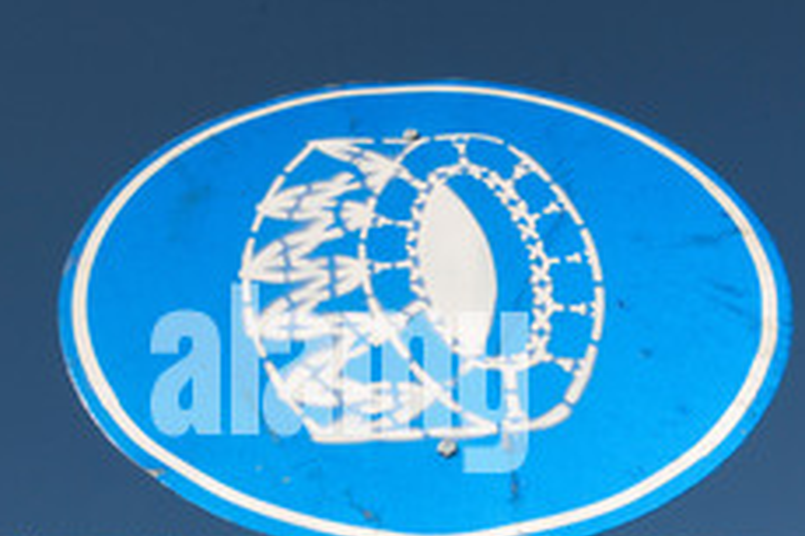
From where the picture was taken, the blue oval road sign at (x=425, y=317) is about one thousand twenty-six millimetres away.
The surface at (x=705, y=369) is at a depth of one thousand ten millimetres.
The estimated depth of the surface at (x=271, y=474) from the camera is nine hundred sixty-nine millimetres.
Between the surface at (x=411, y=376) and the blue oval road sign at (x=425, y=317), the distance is forty-six millimetres.
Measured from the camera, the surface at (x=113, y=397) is nine hundred eighty-three millimetres away.
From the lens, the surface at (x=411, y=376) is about one thousand eight millimetres away.
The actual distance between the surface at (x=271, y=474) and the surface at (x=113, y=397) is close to one hundred sixteen millimetres.
